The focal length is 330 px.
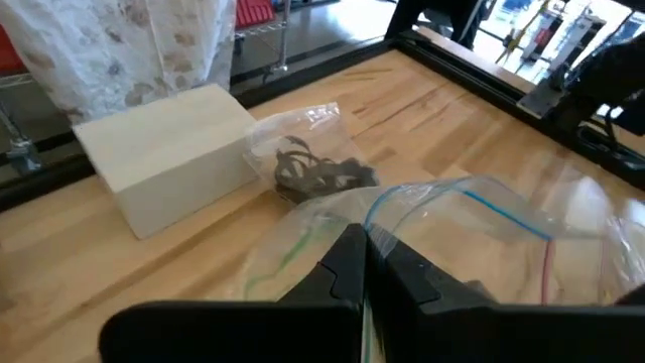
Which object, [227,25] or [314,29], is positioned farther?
[314,29]

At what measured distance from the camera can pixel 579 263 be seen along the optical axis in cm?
40.8

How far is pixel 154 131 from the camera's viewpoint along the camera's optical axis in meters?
0.329

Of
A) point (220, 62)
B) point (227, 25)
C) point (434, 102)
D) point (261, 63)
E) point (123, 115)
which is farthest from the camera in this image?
point (261, 63)

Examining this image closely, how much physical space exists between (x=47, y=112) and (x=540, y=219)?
215.9 cm

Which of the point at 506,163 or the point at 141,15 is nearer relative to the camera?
the point at 506,163

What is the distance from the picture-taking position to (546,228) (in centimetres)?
43.9

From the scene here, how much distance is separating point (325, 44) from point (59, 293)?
8.874 feet

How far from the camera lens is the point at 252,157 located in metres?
0.353

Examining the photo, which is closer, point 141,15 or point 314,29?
point 141,15

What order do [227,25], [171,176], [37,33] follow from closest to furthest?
[171,176] → [37,33] → [227,25]

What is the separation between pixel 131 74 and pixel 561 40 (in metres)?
2.738

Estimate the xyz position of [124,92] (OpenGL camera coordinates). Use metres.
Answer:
(-0.807, 0.371, -1.297)

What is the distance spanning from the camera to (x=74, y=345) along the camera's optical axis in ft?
0.872

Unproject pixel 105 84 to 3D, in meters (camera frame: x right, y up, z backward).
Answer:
(-0.838, 0.382, -1.227)

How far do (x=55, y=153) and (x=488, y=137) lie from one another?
183.7 centimetres

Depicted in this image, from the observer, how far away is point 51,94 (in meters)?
1.134

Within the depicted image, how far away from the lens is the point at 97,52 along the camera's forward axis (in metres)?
1.148

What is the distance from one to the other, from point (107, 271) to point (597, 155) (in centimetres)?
72.8

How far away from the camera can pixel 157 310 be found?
1.39 inches

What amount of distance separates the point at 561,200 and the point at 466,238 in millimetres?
204

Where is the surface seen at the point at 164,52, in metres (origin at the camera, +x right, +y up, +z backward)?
(-0.643, 0.527, -1.294)

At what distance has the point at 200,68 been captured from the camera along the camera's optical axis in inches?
54.90
